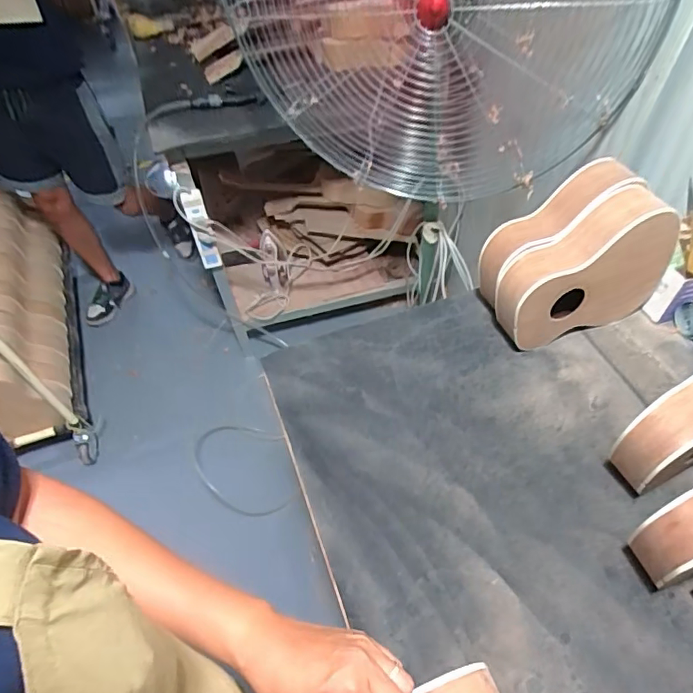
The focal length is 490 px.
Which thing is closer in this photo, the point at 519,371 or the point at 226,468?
the point at 519,371

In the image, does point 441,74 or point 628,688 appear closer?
point 628,688

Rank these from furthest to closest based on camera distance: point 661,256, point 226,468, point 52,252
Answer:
point 52,252, point 226,468, point 661,256

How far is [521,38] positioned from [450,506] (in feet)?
2.71

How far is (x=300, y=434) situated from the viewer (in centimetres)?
71.7

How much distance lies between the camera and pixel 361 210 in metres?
1.90

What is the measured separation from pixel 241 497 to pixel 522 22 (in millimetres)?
1321

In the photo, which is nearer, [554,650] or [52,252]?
[554,650]

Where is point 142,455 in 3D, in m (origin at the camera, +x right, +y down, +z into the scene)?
(-0.665, 0.384, 1.678)

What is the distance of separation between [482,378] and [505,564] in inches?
11.54

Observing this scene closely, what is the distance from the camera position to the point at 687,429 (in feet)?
1.64

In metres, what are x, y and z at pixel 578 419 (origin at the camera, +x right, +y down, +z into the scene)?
(0.346, 0.111, 0.689)

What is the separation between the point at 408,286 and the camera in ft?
6.10

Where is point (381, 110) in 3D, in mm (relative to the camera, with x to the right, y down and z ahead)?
(83, -462, 1093)

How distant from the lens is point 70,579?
20.4 cm

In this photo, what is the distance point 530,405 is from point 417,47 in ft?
2.16

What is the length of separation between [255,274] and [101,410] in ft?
2.43

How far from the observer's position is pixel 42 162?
5.442 feet

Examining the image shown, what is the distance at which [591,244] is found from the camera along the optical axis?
700 millimetres

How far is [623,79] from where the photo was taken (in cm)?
95.2

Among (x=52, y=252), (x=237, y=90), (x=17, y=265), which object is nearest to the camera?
(x=237, y=90)

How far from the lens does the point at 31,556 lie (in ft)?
0.62

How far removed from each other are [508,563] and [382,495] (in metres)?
0.18
